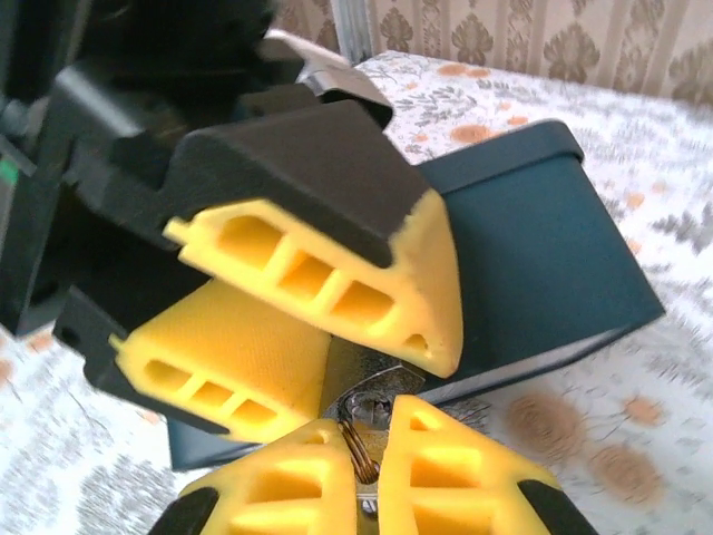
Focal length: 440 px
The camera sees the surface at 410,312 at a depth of 8.2 cm.
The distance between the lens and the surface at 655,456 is 21.7 cm.
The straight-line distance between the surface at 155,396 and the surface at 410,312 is 6.4 cm.
